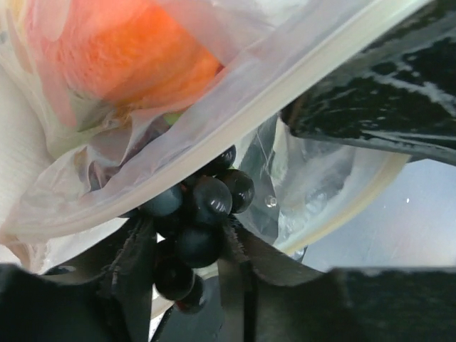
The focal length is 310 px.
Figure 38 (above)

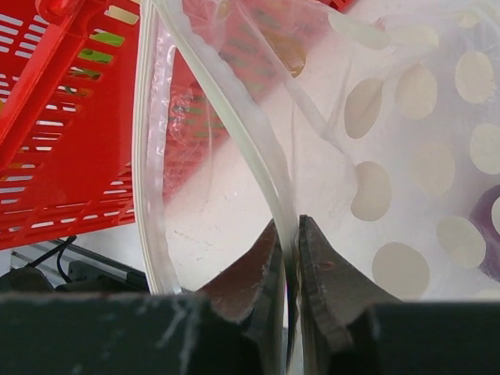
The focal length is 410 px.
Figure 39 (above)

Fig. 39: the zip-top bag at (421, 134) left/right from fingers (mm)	103 right
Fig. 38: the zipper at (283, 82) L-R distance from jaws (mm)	19 right
